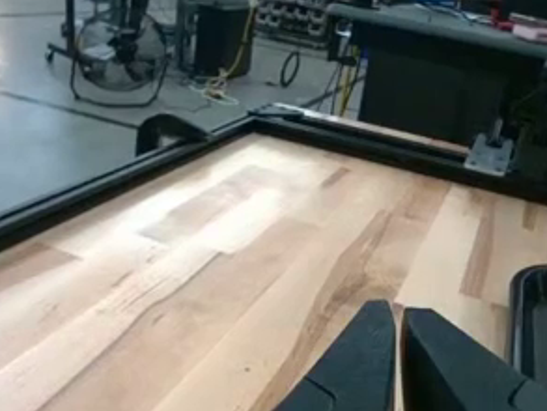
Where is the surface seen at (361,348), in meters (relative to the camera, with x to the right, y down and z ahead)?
(0.012, 0.020, 0.084)

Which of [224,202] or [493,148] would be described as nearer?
[224,202]

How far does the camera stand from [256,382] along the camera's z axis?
0.345 m

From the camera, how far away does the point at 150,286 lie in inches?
17.09

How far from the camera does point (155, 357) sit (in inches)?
13.96

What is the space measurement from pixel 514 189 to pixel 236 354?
1.548 feet

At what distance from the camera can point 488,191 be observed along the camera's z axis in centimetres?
69.4

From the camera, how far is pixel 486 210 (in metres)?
0.636

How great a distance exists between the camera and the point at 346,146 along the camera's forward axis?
76.2cm

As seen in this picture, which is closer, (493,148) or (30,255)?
(30,255)

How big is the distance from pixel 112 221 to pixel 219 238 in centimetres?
8.9

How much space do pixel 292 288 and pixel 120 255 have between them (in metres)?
0.131

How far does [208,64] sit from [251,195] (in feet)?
11.962

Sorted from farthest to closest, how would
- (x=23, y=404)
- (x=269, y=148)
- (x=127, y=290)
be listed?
(x=269, y=148), (x=127, y=290), (x=23, y=404)

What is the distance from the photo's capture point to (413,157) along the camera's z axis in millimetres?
731

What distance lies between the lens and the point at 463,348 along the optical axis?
0.269 ft

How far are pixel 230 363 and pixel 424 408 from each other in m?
0.287

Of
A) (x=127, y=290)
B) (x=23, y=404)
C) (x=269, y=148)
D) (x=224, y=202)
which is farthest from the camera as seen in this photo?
(x=269, y=148)

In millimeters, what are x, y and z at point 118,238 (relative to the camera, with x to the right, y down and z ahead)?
(-120, 26, 490)

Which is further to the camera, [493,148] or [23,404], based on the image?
[493,148]

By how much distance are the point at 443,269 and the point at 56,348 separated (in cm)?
31.1

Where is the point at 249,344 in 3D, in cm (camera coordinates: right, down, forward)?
(-1.4, 8.6, 37.6)

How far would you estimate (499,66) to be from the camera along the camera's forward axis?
1.110 m
